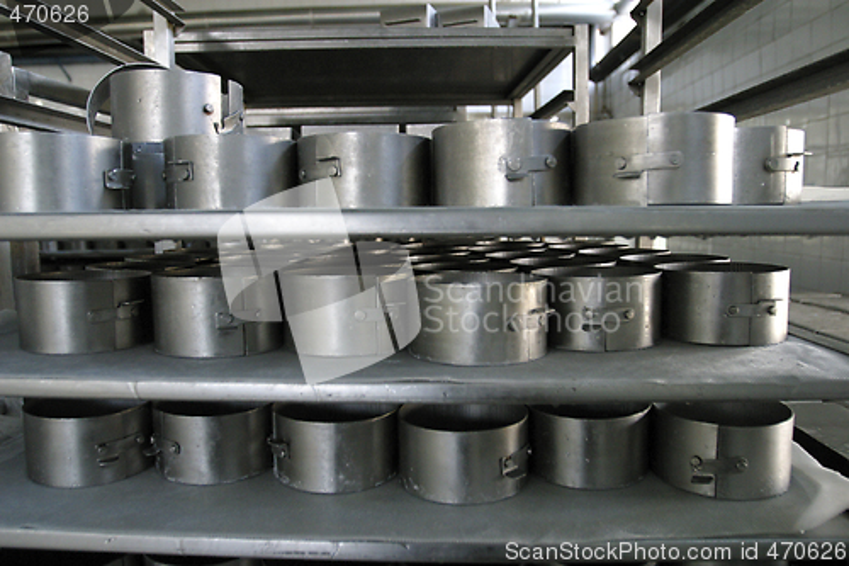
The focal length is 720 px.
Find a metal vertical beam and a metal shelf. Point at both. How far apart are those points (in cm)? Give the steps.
Metal vertical beam: at (581, 75), depth ≈ 185.2 cm
Metal shelf: at (376, 65), depth ≈ 198.5 cm
Difference in the image plane ≈ 53.9 cm
Depth difference = 198.5 − 185.2 = 13.3 cm
Straight-line distance = √(difference in the image plane² + depth difference²) = √(53.9² + 13.3²) = 55.5 cm
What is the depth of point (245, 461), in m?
1.430
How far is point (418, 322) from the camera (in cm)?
134.1
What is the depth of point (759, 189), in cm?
134.0
